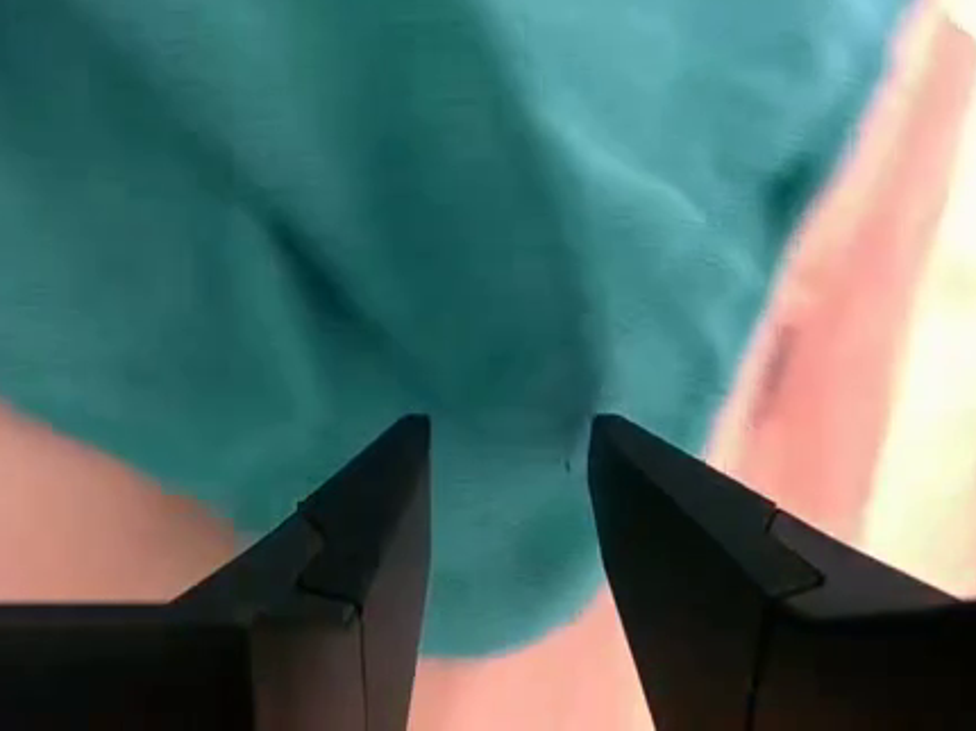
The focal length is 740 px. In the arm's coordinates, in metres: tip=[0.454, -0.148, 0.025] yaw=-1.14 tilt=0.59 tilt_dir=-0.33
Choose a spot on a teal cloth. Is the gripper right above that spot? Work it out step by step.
Teal cloth: pixel (273, 178)
Where the gripper would land: (448, 434)
Offset right in the picture: about -0.032 m
Offset up in the picture: about 0.042 m
Picture right, in the arm's axes = (cos(yaw), sin(yaw)) = (cos(-1.14), sin(-1.14)) = (0.418, -0.909)
Picture up, in the arm's axes = (-sin(yaw), cos(yaw)) = (0.909, 0.418)
Move = offset right * picture right + offset up * picture up = -0.032 * (0.418, -0.909) + 0.042 * (0.909, 0.418) = (0.025, 0.047) m
New position = tip + move = (0.454, -0.148) + (0.025, 0.047) = (0.479, -0.101) m
Length of the move = sqrt(0.025^2 + 0.047^2) = 0.053 m
Lined up (within 0.02 m)? 0.053 >= 0.02, so no
